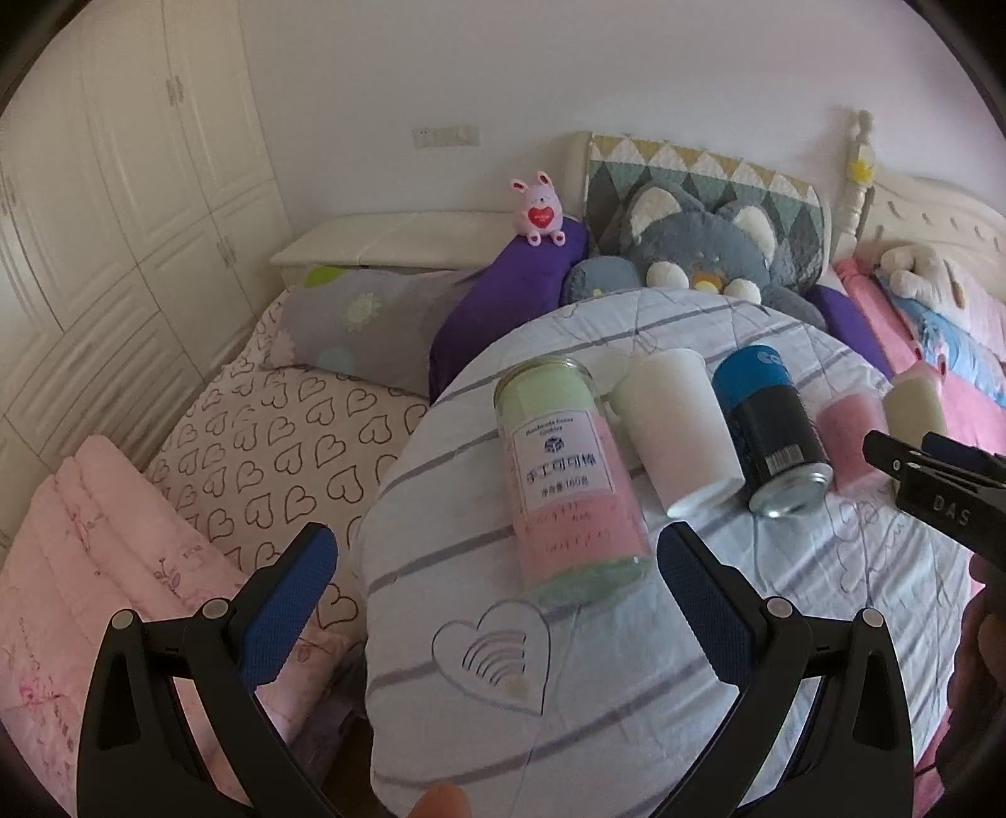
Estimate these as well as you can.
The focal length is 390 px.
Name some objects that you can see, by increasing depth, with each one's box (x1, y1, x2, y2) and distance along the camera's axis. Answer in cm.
1. clear plastic jar: [494, 356, 653, 604], 15.7 cm
2. blue black can: [712, 345, 833, 517], 17.2 cm
3. white cup: [609, 349, 744, 520], 20.5 cm
4. purple pillow: [429, 218, 587, 401], 67.4 cm
5. gray plush toy: [621, 184, 826, 330], 71.8 cm
6. pink bunny toy: [511, 171, 566, 247], 74.1 cm
7. gray plush toy: [560, 255, 645, 306], 74.1 cm
8. gray floral pillow: [265, 267, 478, 396], 89.4 cm

